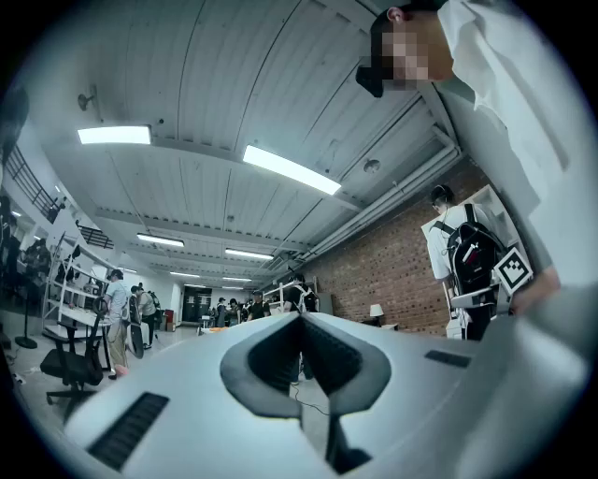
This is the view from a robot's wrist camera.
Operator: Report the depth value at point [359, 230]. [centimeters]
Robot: approximately 275.8 centimeters
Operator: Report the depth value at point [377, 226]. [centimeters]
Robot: approximately 242.7 centimeters
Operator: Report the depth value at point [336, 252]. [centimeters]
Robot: approximately 331.8 centimeters
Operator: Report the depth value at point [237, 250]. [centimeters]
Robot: approximately 329.0 centimeters
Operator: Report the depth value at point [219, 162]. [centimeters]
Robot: approximately 140.5 centimeters
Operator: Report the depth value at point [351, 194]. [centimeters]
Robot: approximately 235.1 centimeters
